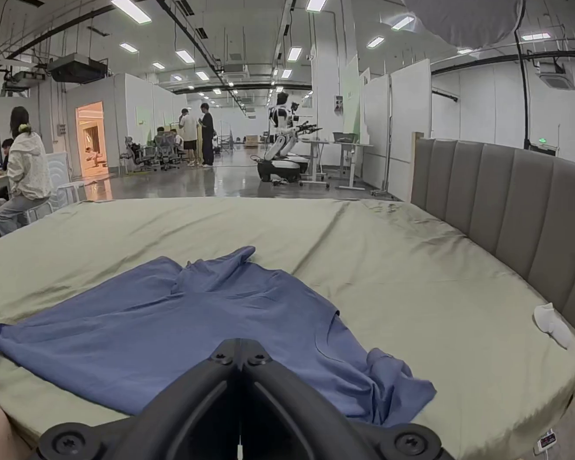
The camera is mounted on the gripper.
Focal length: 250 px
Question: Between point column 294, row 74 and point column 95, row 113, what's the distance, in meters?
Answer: 6.68 m.

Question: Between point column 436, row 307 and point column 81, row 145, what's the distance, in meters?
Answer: 9.02 m.

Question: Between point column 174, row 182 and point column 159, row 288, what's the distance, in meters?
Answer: 4.61 m.

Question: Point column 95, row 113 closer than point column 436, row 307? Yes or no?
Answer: No.

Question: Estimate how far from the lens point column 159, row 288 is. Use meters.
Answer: 0.43 m.

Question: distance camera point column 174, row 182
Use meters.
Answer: 4.46 m.

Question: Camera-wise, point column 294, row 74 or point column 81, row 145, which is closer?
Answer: Point column 81, row 145.

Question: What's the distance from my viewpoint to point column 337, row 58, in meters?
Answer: 5.31 m.

